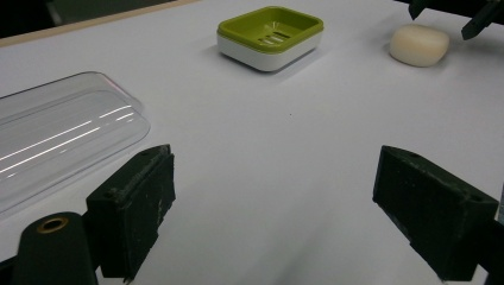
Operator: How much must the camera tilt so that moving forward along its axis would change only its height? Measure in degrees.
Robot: 45°
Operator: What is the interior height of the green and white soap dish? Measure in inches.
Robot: 1.0 in
